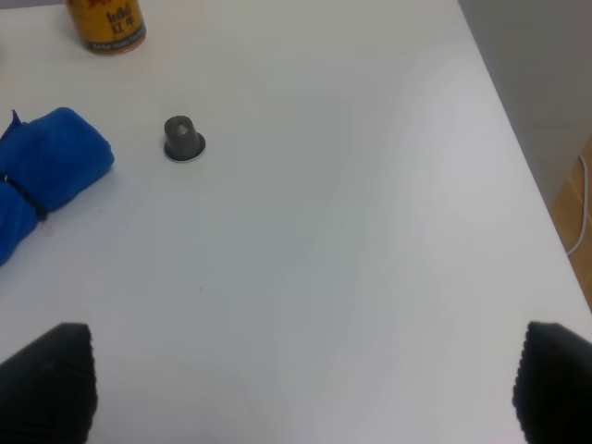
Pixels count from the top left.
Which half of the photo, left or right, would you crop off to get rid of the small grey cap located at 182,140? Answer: left
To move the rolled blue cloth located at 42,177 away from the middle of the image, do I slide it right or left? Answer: left
